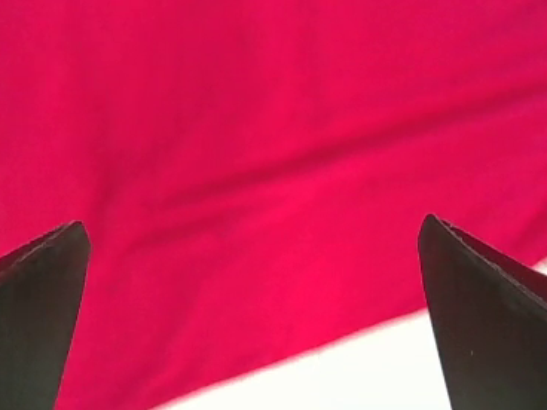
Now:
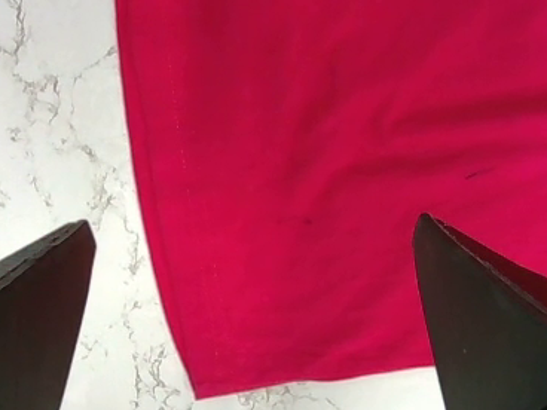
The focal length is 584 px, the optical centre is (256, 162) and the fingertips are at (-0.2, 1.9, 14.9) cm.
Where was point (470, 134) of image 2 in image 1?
[210, 207]
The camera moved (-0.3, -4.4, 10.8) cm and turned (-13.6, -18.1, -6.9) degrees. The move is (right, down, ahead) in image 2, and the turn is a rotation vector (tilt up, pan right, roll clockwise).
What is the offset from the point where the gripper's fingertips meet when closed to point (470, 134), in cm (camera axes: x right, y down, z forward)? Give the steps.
Same point in image 1: (210, 207)
Lens distortion: small
Without the rotation = (210, 207) rotated by (13.6, 18.1, 6.9) degrees = (402, 71)
Disparity in x = 402 - 470 = -68 px
Pixels from centre = 402 - 256 = 146 px
Depth = (focal length · move right - pixels from centre · move ahead) / disparity = (584 · (-0.3) - 146 · 10.8) / (-68) = (-175.2 - 1576.8) / (-68) = -1752 / (-68) = 25.8 cm
Right of the camera = (x - centre x) · depth / focal length = (470 - 256) · 25.8 / 584 = 9.5 cm
Down from the camera = (y - centre y) · depth / focal length = (134 - 162) · 25.8 / 584 = -1.2 cm
Offset = (right, down, depth) - fingertips = (9.5, -1.2, 25.8) - (-0.2, 1.9, 14.9) = (9.7, -3.1, 10.9) cm
Between the fingers? no
